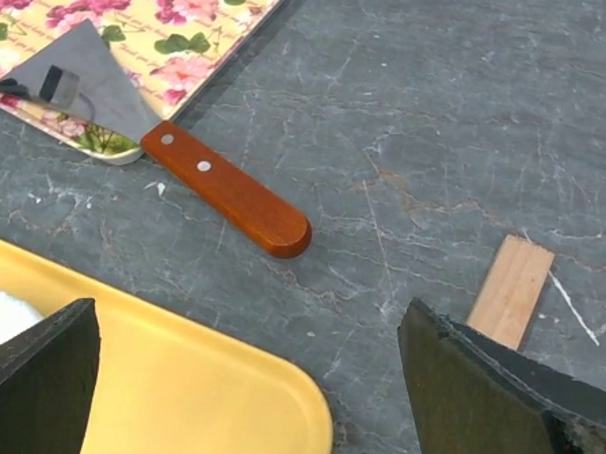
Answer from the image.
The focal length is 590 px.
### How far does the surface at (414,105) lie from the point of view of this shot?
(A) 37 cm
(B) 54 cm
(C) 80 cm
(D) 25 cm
(A) 37 cm

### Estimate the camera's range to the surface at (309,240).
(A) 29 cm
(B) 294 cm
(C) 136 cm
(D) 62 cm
(A) 29 cm

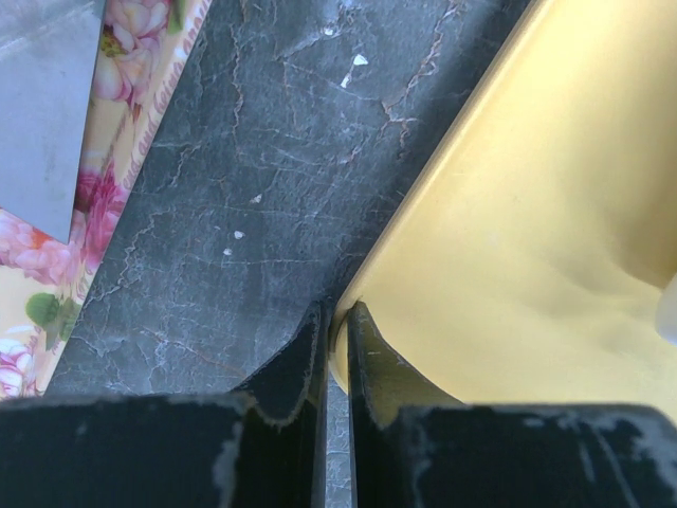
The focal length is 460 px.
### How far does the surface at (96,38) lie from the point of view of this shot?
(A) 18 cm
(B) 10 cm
(B) 10 cm

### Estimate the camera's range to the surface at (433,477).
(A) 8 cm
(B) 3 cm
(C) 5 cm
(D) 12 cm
(B) 3 cm

